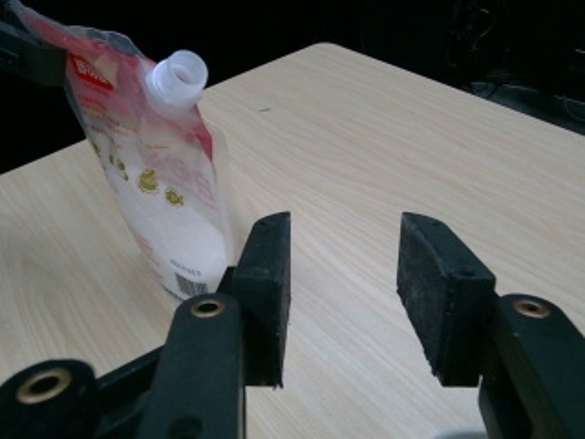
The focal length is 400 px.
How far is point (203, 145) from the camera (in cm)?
19.1
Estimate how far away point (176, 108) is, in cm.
17.2
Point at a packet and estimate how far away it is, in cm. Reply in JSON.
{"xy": [134, 96], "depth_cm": 20.3}
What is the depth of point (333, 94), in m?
0.54
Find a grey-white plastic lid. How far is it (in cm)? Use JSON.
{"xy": [176, 79], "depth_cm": 16.2}
